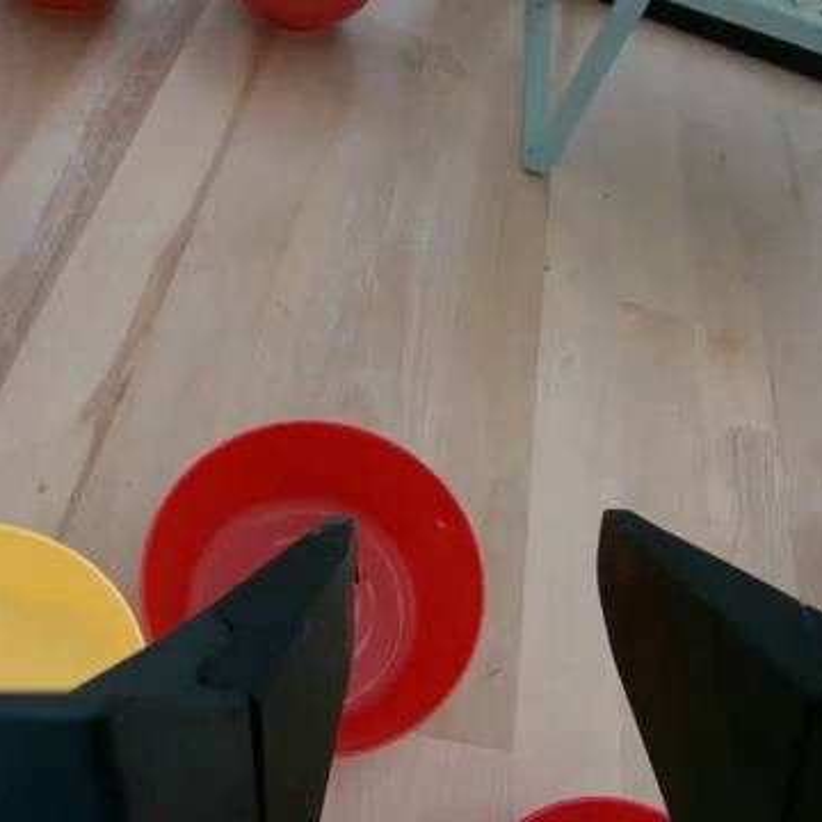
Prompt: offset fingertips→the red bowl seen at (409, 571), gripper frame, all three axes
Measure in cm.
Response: Left 0.7cm, down 10.8cm, forward 16.1cm

